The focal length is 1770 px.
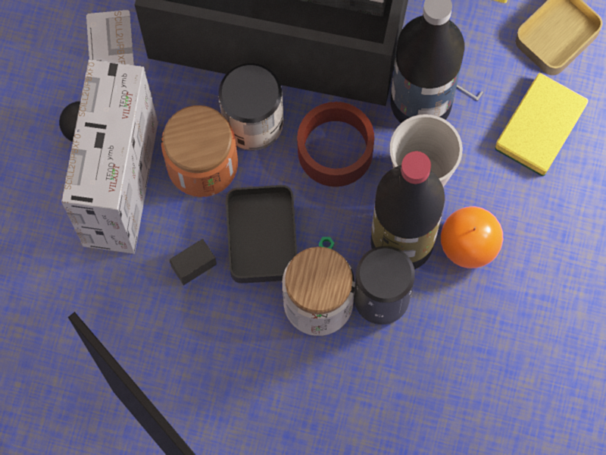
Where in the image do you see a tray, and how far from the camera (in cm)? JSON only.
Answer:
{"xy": [558, 33], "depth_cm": 218.5}

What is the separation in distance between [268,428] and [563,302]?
0.380 meters

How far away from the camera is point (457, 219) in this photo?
2062 mm

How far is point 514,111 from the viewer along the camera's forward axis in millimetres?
2161

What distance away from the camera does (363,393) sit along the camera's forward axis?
6.787 feet

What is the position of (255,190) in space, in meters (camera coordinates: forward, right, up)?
(2.118, -0.057, 0.044)

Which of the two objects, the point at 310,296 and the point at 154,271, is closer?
the point at 310,296

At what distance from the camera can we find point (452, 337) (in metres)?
2.086

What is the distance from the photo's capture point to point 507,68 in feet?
7.140

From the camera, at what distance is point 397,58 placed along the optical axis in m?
2.004

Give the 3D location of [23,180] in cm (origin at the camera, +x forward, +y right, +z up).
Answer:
(214.1, -34.0, 5.7)

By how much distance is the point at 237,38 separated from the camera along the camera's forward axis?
2051mm

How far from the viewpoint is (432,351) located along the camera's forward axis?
6.829 feet

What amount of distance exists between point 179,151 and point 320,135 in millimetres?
201

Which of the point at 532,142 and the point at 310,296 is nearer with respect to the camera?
the point at 310,296

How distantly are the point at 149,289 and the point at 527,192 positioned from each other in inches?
18.50

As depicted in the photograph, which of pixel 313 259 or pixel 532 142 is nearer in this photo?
pixel 313 259

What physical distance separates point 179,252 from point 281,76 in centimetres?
25.2
